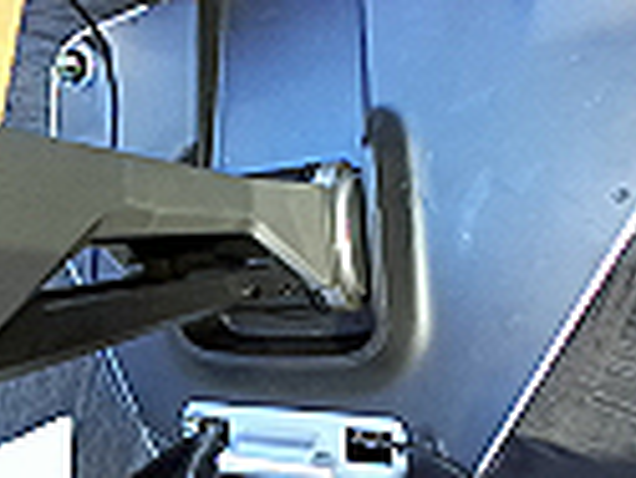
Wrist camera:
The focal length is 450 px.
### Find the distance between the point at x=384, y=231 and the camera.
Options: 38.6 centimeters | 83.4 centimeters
38.6 centimeters

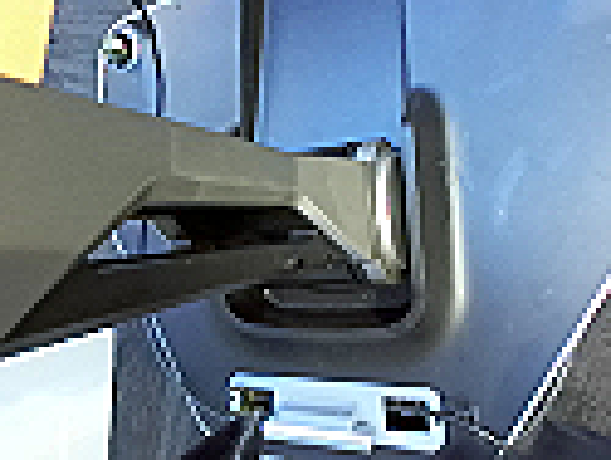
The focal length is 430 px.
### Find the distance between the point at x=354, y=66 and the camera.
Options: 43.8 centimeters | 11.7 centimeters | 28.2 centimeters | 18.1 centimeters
43.8 centimeters

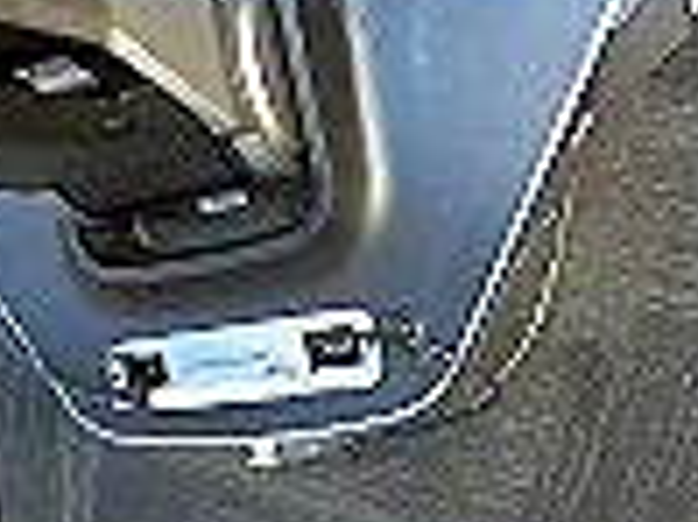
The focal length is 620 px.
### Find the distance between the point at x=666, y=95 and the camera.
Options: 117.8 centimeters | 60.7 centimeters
60.7 centimeters

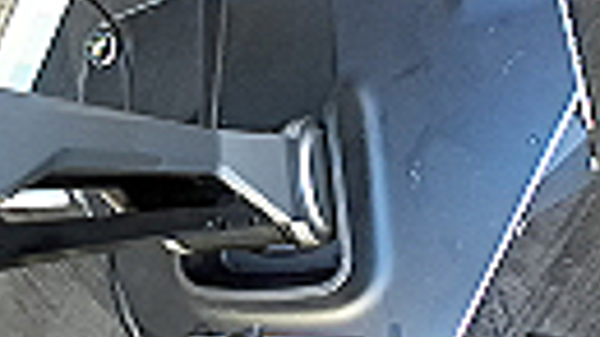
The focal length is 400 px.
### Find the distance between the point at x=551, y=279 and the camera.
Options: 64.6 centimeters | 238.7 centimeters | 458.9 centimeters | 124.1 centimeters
64.6 centimeters

